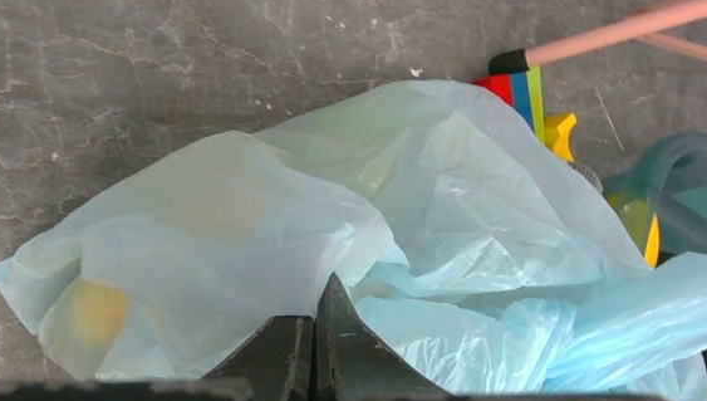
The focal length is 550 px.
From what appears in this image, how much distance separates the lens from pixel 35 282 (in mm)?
217

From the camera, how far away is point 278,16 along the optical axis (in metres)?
0.331

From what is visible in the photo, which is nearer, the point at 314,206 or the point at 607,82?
the point at 314,206

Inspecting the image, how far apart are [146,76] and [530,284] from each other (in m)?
0.218

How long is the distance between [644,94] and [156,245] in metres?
0.526

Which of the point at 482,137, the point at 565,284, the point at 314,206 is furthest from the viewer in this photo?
the point at 482,137

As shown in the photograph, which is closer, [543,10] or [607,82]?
[543,10]

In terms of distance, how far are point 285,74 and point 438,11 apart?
0.450ft

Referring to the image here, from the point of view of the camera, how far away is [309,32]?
34.2 cm

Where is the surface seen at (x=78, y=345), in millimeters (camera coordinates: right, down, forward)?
(-109, 57, 207)

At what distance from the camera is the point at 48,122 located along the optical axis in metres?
0.260

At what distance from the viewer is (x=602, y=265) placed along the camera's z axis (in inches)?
8.54

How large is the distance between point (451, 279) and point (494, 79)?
0.790ft

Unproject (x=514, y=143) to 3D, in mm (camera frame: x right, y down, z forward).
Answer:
(72, -25, 250)

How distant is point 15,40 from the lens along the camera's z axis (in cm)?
25.3

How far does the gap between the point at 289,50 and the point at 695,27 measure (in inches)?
19.40

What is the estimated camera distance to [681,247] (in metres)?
0.576

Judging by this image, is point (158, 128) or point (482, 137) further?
point (158, 128)

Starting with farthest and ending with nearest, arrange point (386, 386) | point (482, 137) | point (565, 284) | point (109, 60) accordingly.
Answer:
point (109, 60)
point (482, 137)
point (565, 284)
point (386, 386)

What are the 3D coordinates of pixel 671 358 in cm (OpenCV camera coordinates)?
(11.9, 6.0, 20.8)

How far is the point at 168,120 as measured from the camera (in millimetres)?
293

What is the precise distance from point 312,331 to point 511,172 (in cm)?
15.4

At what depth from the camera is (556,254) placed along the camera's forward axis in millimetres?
210
